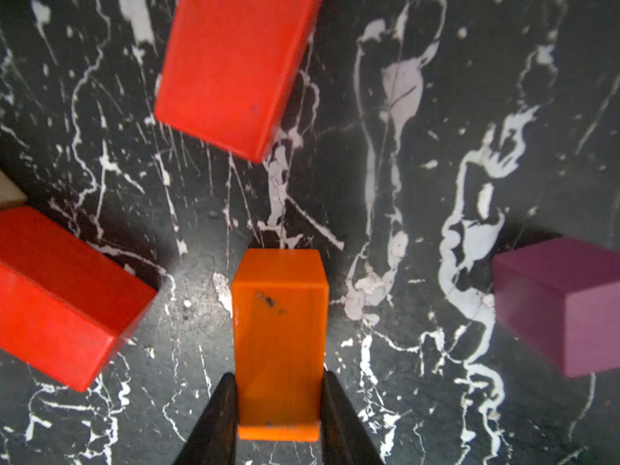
Looking through the camera, the spot at pixel (171, 402) is about 122 mm away.
From the viewpoint of this photo, the spot at pixel (18, 217) is 84 mm away.
The range from the camera to the small orange block seen at (278, 322) is 79 mm.
The purple cube seen at (581, 306) is at a depth of 87 mm.
In this image, the depth of the spot at pixel (174, 190) is roughly 96 mm.
The distance from the camera to the spot at pixel (445, 186) comes out to 104 mm.
The direct distance between the small orange block seen at (278, 322) and the spot at pixel (466, 16) works out to 109 mm.
